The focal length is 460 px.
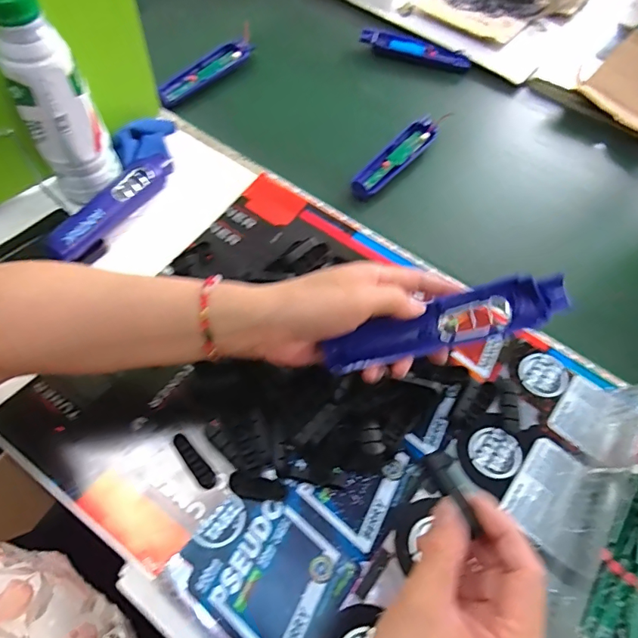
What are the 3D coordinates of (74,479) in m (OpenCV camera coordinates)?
(-0.193, 0.127, 0.362)

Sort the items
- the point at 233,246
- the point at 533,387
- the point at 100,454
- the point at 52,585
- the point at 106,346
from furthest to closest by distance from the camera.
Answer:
the point at 233,246
the point at 533,387
the point at 100,454
the point at 106,346
the point at 52,585

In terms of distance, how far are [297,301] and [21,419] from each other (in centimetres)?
26.6

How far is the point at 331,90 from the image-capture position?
706 mm

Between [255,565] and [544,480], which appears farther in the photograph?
[544,480]

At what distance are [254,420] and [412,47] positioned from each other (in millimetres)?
627

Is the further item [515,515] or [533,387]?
[533,387]

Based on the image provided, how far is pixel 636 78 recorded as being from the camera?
0.702 m

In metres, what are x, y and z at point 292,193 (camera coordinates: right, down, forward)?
(-0.030, -0.143, 0.519)

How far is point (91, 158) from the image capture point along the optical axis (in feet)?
1.501

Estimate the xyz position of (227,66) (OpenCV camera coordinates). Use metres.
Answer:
(-0.129, -0.357, 0.645)

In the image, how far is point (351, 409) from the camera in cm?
37.2

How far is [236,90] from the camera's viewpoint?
65.6cm

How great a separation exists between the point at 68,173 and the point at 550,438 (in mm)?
532

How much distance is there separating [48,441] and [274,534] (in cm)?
20.0

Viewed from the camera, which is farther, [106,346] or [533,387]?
[533,387]

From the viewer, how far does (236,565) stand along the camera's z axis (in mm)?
338

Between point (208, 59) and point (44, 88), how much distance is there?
31.3cm

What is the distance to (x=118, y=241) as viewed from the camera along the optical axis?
1.624 feet

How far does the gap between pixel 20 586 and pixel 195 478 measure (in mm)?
141

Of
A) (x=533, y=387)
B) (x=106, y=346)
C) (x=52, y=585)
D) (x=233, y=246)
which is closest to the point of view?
(x=52, y=585)

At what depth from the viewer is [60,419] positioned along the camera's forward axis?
0.383m

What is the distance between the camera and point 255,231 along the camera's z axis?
501 millimetres
